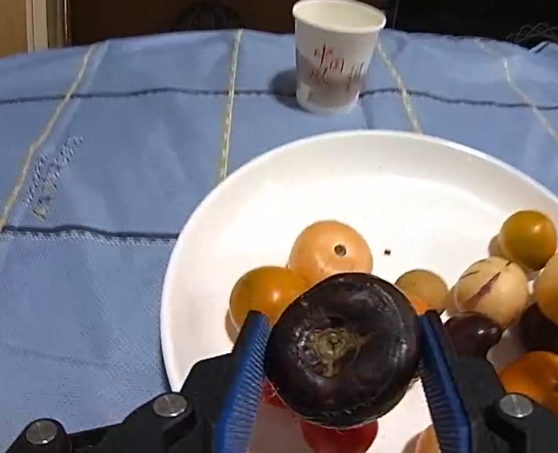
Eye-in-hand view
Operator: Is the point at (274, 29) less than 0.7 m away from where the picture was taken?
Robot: no
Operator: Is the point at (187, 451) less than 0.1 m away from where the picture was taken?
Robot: yes
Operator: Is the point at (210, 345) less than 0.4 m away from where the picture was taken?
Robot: yes
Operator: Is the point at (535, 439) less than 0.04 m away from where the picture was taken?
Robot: no
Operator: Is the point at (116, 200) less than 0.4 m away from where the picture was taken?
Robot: yes
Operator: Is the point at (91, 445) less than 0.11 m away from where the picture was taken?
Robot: yes
